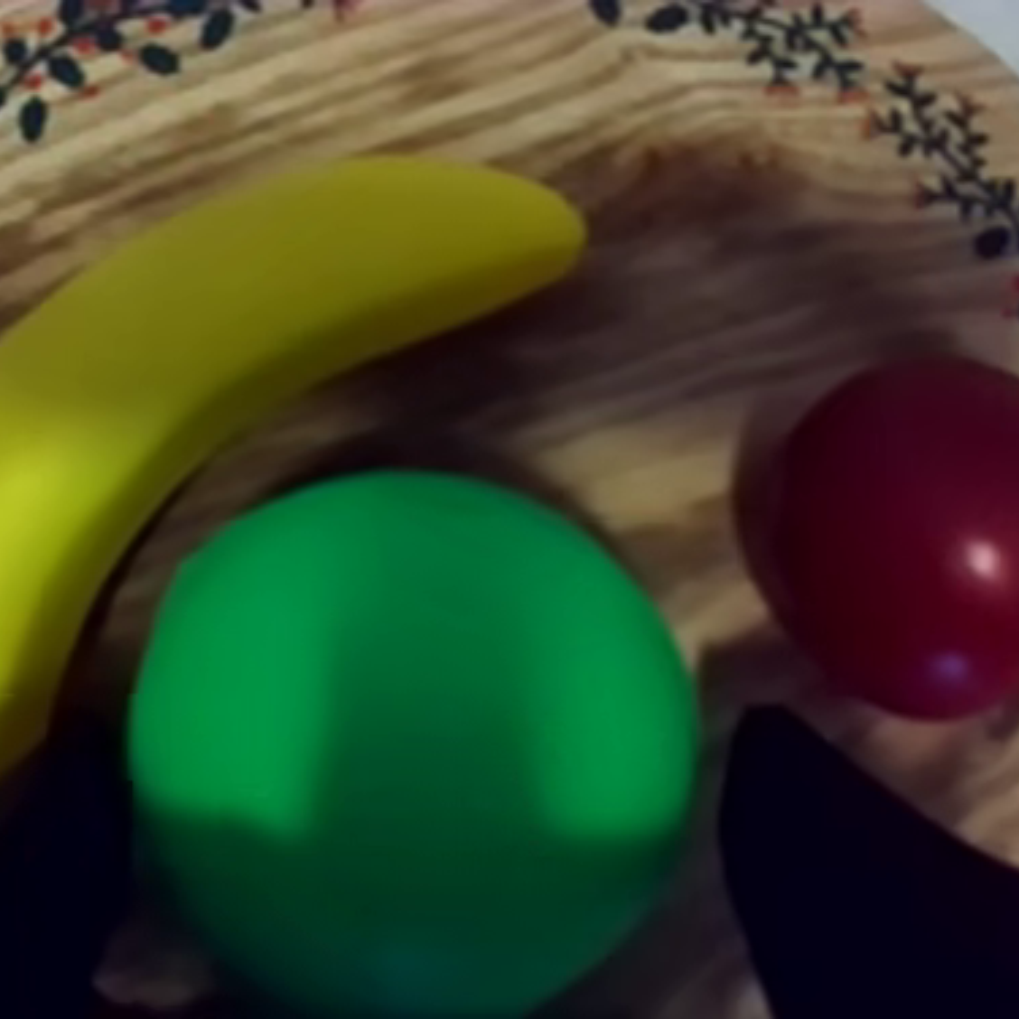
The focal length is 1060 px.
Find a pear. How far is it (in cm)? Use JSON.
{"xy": [410, 689], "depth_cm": 10.1}
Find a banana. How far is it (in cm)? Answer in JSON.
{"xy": [123, 434], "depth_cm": 12.1}
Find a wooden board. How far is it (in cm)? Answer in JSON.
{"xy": [665, 302], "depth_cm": 15.1}
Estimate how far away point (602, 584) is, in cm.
10.8
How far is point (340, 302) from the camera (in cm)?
12.6
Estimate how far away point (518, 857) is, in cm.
10.0
